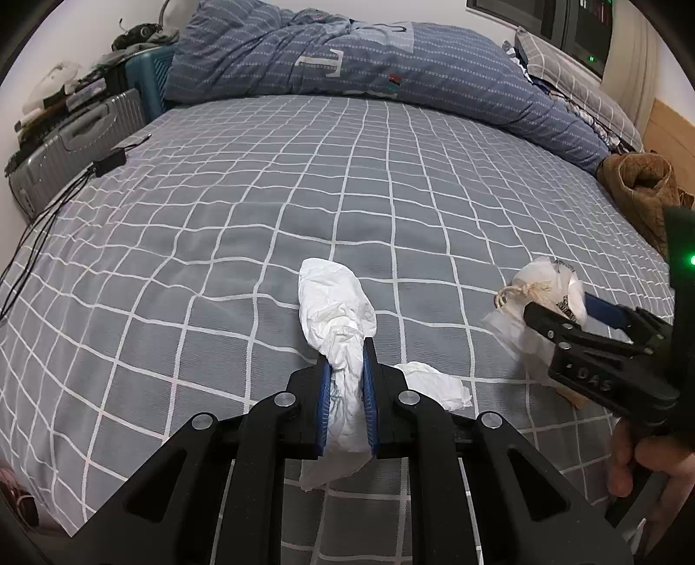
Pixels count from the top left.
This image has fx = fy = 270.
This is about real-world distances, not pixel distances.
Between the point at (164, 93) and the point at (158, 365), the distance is 86.1 cm.
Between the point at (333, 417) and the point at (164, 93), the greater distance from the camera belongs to the point at (164, 93).
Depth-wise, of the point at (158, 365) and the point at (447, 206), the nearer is the point at (158, 365).
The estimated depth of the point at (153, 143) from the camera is 38.8 cm.
